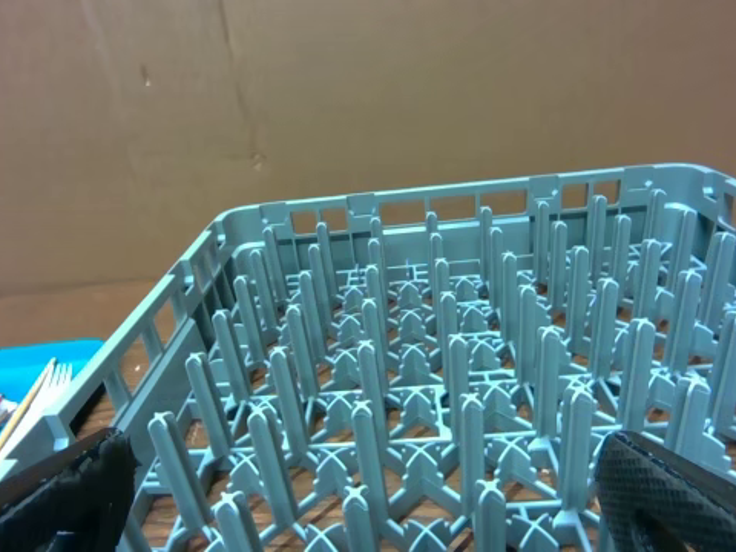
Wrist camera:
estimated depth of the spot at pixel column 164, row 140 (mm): 574
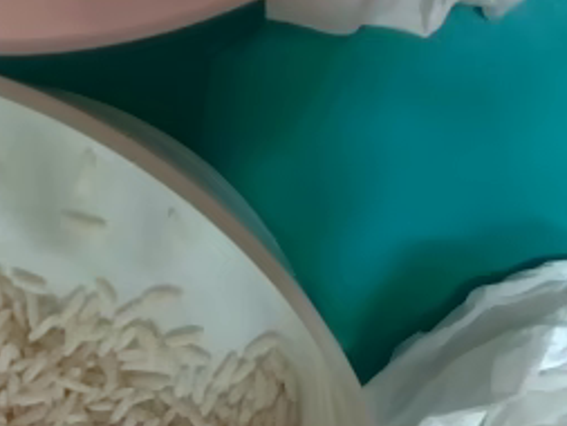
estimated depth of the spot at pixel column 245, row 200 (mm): 119
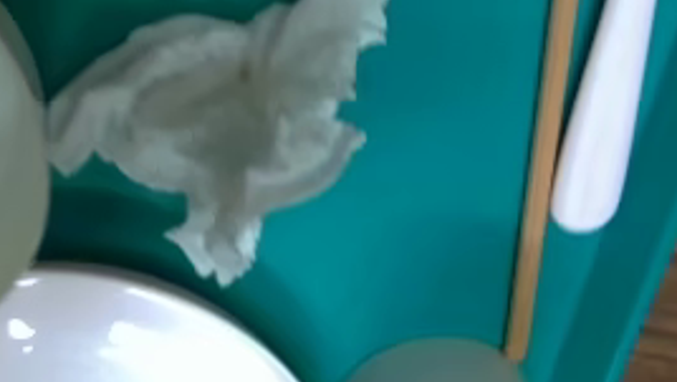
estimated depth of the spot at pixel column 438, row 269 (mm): 275
